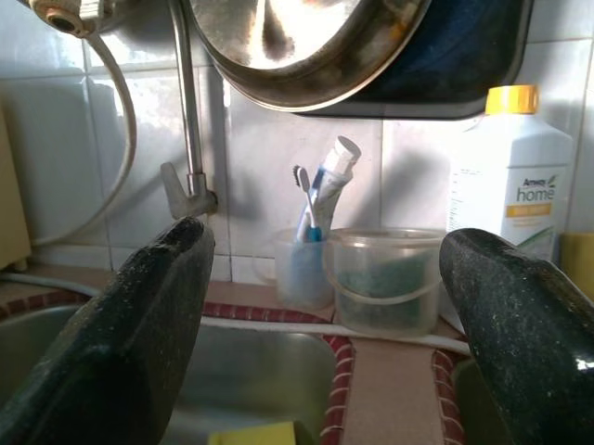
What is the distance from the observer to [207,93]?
17.87 inches

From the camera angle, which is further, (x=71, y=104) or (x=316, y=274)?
(x=71, y=104)

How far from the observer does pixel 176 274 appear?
73 millimetres

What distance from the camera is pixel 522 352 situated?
0.222 ft

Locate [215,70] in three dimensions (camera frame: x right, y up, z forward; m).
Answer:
(-0.098, 0.176, 0.447)

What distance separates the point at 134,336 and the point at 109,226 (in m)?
0.53

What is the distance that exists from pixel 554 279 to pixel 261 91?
36.5 centimetres

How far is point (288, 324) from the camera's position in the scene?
1.266 feet

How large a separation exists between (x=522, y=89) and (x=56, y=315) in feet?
1.82

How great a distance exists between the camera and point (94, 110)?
0.50 meters

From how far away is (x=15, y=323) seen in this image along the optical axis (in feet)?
1.41

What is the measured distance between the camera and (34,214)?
21.74 inches

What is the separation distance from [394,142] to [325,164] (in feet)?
0.34

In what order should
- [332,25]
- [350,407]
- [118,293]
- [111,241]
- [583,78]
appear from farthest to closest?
1. [111,241]
2. [583,78]
3. [332,25]
4. [350,407]
5. [118,293]

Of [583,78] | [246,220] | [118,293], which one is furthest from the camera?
[246,220]

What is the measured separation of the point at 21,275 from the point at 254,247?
0.32m

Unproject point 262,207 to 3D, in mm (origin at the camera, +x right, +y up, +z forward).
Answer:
(-44, 12, 468)

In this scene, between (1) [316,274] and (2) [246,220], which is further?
(2) [246,220]

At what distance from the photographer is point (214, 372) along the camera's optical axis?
1.395 feet

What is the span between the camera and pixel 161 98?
1.548 feet

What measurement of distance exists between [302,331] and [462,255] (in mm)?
308

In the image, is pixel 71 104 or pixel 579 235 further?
pixel 71 104

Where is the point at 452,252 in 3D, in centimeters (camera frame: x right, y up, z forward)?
(4.1, -0.9, 9.8)
